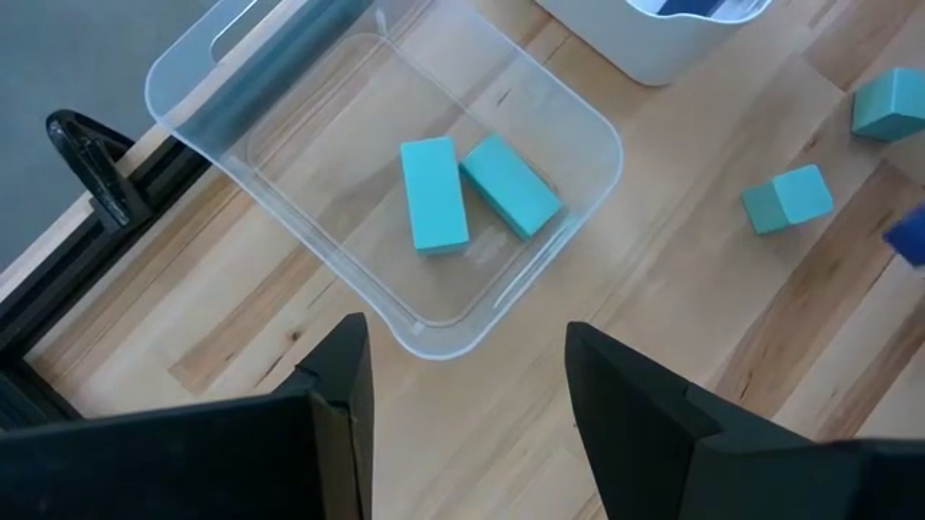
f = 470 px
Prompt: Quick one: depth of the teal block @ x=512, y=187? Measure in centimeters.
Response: 28 centimeters, roughly.

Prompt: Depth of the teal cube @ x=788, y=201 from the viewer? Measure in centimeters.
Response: It's about 27 centimeters away.

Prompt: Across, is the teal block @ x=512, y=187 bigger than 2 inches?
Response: no

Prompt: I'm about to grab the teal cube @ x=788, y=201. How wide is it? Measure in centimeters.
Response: Best guess: 3 centimeters.

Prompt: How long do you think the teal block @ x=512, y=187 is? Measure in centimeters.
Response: I make the teal block @ x=512, y=187 about 6 centimeters.

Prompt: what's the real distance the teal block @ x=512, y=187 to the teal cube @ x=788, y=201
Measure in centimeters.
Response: It's about 16 centimeters.

